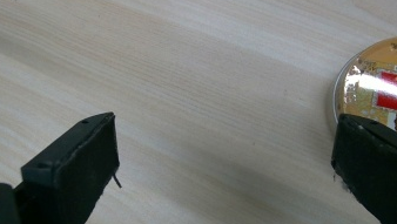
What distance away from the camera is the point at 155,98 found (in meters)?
0.162

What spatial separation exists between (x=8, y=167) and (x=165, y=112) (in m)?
0.107

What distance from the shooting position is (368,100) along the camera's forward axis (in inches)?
4.80

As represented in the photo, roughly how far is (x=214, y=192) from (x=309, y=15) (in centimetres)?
12.5

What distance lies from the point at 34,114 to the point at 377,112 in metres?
0.202

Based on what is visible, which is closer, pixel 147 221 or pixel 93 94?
pixel 147 221

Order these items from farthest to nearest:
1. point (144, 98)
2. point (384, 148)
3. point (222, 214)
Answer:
point (144, 98)
point (222, 214)
point (384, 148)

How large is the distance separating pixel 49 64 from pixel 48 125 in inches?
1.72

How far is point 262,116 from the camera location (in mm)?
151

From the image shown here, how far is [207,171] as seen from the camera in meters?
0.148

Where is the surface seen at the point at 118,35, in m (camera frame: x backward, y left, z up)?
(-0.176, 0.056, 0.053)

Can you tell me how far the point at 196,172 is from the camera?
5.85 inches

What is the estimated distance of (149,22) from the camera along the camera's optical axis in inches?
6.90

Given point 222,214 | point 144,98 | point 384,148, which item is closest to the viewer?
point 384,148

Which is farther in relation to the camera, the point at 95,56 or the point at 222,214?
the point at 95,56

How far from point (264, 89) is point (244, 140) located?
0.109 ft

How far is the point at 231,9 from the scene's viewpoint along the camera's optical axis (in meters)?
0.169

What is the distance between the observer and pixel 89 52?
0.176m

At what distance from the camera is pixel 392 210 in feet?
0.222

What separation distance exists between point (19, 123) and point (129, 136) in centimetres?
7.8

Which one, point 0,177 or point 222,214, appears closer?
point 222,214

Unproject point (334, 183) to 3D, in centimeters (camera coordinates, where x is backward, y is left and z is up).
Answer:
(-13.7, -7.4, -3.9)

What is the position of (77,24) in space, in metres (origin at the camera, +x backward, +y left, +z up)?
(-0.183, 0.087, 0.063)
